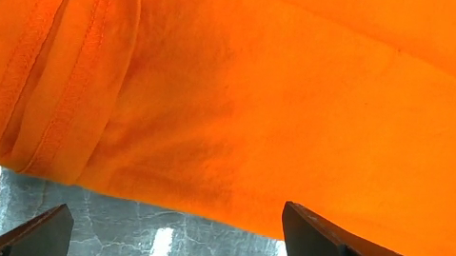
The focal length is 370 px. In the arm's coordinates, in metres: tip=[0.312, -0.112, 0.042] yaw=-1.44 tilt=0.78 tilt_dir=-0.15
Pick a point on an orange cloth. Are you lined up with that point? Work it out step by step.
Orange cloth: pixel (224, 80)
Spot straight below the gripper: (160, 199)
Gap right in the picture ≈ 0.030 m
Gap up in the picture ≈ 0.055 m
Picture right, in the arm's axes = (cos(yaw), sin(yaw)) = (cos(-1.44), sin(-1.44)) = (0.130, -0.991)
Picture up, in the arm's axes = (-sin(yaw), cos(yaw)) = (0.991, 0.130)
Move = gap right × picture right + gap up × picture up = 0.030 × (0.130, -0.991) + 0.055 × (0.991, 0.130) = (0.058, -0.023) m
Target = tip + move = (0.312, -0.112) + (0.058, -0.023) = (0.370, -0.135) m
Length of the move = √(0.058² + (-0.023)²) = 0.062 m
Lined up (within 0.02 m)? 0.062 ≥ 0.02, so no
